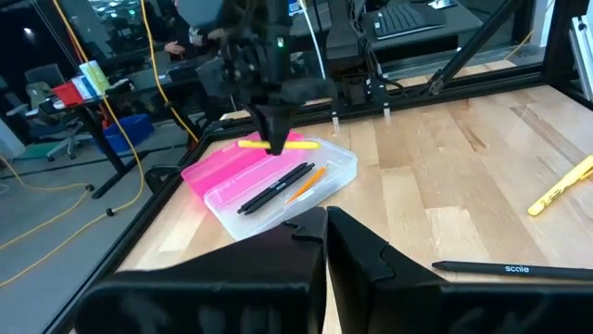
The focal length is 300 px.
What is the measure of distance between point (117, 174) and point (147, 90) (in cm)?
114.0

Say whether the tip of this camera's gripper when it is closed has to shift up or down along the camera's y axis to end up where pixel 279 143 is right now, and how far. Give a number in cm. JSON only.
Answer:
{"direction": "up", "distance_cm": 5.4}

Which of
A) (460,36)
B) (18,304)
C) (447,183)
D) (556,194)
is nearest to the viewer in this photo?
(556,194)

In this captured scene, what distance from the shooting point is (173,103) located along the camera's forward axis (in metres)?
1.868

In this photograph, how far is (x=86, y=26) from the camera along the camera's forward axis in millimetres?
3226

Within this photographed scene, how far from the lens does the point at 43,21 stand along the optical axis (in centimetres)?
302.7

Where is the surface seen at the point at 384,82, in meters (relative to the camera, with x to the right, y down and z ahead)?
(0.179, -0.186, 0.635)

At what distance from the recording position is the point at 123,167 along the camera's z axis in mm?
2657

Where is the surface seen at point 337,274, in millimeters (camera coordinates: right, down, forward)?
(11, 31, 88)

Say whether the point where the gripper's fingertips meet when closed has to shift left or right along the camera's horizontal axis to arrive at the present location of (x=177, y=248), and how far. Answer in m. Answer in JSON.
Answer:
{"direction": "left", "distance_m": 0.187}

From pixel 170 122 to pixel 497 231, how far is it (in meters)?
3.567

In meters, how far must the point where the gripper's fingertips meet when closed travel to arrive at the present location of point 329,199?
0.333

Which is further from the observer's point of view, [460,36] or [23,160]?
[23,160]

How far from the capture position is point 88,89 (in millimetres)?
1945

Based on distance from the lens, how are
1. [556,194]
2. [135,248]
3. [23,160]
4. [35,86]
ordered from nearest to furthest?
[556,194] < [135,248] < [35,86] < [23,160]

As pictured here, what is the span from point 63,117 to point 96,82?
47.0cm

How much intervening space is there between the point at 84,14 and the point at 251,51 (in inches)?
156.21

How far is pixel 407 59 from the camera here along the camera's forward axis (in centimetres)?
84.4

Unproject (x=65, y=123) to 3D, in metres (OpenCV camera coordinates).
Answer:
(-2.686, -0.529, 3.409)

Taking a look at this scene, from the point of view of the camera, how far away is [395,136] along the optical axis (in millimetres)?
539

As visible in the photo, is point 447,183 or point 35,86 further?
point 35,86

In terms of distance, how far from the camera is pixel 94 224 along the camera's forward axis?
6.850 ft

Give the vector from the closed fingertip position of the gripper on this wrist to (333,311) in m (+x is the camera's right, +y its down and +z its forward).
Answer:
(0.023, 0.121, 0.187)

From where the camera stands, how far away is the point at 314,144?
42.2cm

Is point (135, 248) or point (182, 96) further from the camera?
point (182, 96)

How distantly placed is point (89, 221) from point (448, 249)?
8.109 feet

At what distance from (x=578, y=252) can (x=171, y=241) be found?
1.600 ft
